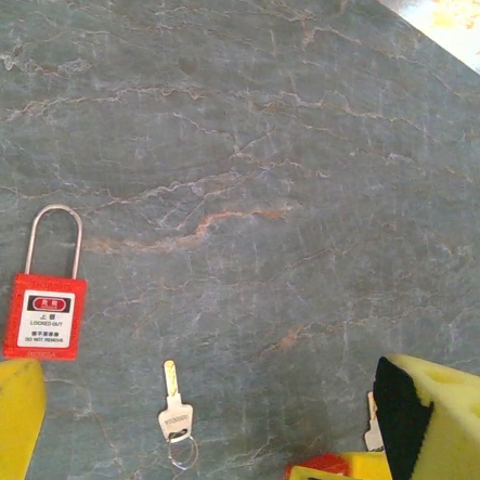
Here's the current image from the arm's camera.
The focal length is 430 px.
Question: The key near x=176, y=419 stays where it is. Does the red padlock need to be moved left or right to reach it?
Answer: right

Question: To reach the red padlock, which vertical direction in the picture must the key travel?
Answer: up

